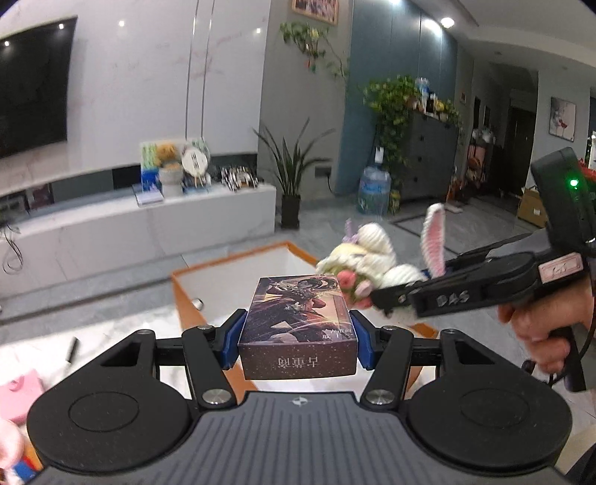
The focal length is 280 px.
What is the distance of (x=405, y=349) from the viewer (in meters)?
0.08

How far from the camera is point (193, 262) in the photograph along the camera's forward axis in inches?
55.13

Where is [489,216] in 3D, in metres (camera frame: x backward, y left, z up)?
(-2.856, -2.360, 0.409)

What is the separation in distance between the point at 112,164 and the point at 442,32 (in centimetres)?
380.4

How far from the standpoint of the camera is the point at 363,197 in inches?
87.86

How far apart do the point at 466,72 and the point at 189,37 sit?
3.89 meters

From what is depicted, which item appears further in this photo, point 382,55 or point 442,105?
point 442,105

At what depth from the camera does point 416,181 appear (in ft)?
8.18

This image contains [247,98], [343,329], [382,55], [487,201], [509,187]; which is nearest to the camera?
[343,329]

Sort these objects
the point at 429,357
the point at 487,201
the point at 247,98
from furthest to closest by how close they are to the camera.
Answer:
the point at 487,201 > the point at 247,98 > the point at 429,357

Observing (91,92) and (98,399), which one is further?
(91,92)

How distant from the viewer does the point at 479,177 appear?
153.03 inches

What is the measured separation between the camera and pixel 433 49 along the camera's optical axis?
7.837 feet

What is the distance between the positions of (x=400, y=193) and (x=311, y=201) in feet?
2.73

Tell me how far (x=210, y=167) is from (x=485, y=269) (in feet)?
5.66

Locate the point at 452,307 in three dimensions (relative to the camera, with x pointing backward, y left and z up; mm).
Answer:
(-146, -91, -35)

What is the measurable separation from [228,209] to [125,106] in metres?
0.87

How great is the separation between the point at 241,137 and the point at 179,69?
61.5 centimetres

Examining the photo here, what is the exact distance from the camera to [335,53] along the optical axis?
176.8cm

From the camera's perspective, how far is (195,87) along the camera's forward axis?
4.402 feet

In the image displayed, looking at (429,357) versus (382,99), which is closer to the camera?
(429,357)

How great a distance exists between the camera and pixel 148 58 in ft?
3.59

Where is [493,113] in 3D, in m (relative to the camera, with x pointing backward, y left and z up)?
(-3.919, -3.737, 2.610)
